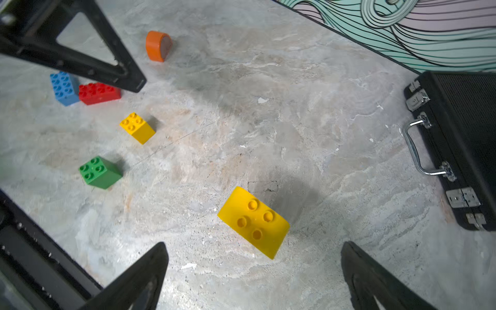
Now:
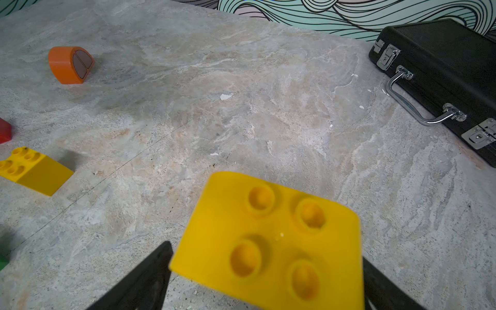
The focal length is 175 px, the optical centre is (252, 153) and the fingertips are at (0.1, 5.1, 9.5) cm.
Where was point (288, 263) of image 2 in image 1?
[254, 228]
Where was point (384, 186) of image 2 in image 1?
[357, 208]
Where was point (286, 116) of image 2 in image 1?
[304, 131]
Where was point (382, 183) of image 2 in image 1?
[356, 206]
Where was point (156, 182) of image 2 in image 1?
[202, 155]
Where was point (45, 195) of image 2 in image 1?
[139, 143]
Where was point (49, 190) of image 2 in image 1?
[143, 141]
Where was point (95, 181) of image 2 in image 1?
[167, 143]
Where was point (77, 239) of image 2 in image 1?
[156, 175]
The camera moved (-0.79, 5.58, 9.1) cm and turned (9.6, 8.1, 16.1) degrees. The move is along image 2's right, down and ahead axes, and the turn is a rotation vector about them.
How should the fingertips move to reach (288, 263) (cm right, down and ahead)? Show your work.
Same point in image 1: (254, 228)
Lens distortion: small, but non-square pixels can throw off triangulation
Depth by eye ≈ 4.9 cm
Right of the camera ≈ 1.0 cm
Down from the camera ≈ 2.9 cm
Offset = (right, down, depth) - fingertips = (1.0, 2.9, 4.9) - (0.1, 5.1, 9.5) = (0.9, -2.2, -4.6) cm
Would closing now pinch that exact spot? no
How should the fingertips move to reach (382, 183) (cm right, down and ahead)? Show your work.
Same point in image 1: (356, 206)
Lens distortion: small
Without the rotation = (356, 206) rotated by (-9.6, -8.1, -16.1) degrees = (343, 206)
Disparity in x = 343 - 382 = -39 px
Pixels from centre = 343 - 252 = 91 px
Depth = (focal length * move right - pixels from centre * move ahead) / disparity = (175 * (-0.79) - 91 * 9.1) / (-39) = (-138.25 - 828.1) / (-39) = -966.35 / (-39) = 24.8 cm
Right of the camera ≈ 18.5 cm
Down from the camera ≈ 4.0 cm
Offset = (right, down, depth) - fingertips = (18.5, 4.0, 24.8) - (0.1, 5.1, 9.5) = (18.4, -1.1, 15.3) cm
Would closing now pinch that exact spot? no
